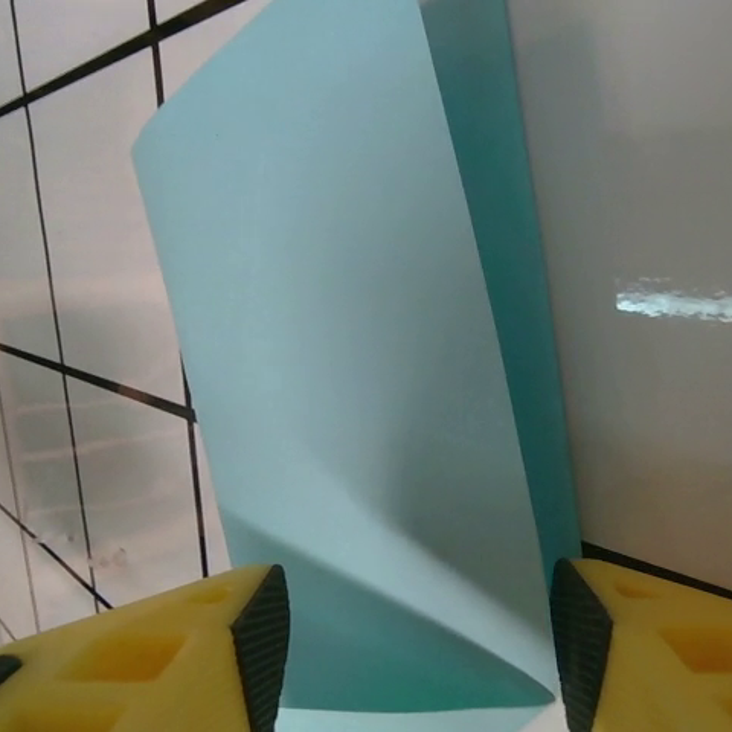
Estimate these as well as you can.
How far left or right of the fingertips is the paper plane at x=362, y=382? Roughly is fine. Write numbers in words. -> Left by one centimetre
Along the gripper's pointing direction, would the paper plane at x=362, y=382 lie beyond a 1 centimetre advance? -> Yes
